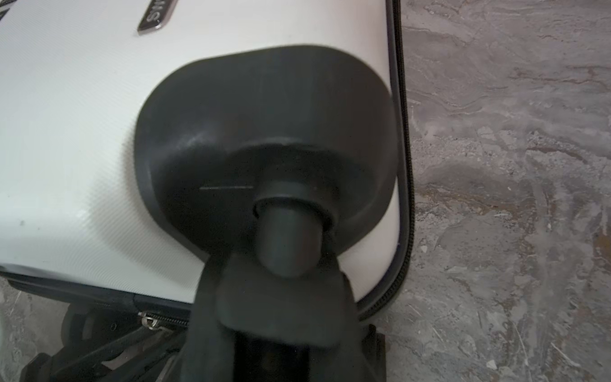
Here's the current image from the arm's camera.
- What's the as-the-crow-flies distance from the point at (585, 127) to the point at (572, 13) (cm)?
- About 12.8 centimetres apart.
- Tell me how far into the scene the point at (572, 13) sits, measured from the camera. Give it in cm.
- About 34.5 centimetres from the camera.
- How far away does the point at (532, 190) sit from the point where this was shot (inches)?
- Its depth is about 11.2 inches.
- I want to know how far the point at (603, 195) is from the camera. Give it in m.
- 0.275 metres.
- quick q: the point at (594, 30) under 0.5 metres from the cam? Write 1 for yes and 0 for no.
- 1
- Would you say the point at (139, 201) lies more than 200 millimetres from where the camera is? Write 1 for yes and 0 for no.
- 0
